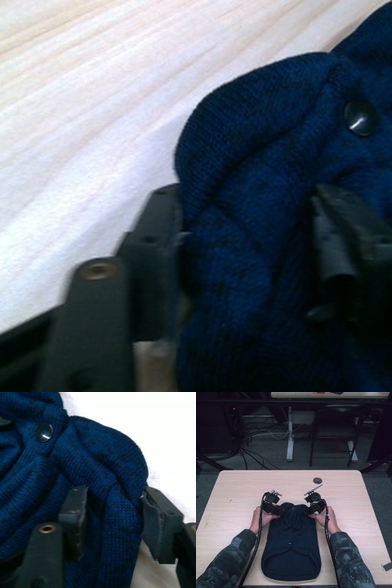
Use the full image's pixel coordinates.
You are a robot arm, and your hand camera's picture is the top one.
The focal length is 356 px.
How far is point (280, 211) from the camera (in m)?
0.089
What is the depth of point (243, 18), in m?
0.148
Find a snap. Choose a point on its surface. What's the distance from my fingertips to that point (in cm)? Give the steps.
Where the fingertips would meet: pixel (250, 219), depth ≈ 11.4 cm
Snap: pixel (362, 118), depth ≈ 10.0 cm
Ahead = object depth - fingertip depth = 10.0 - 11.4 = -1.4 cm
Right of the fingertips ≈ 3.0 cm
Down from the fingertips ≈ -3.0 cm
Total distance = sqrt(ahead^2 + right^2 + down^2) = sqrt((-1.4)^2 + 3.0^2 + (-3.0)^2) = 4.5 cm
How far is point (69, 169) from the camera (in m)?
0.116
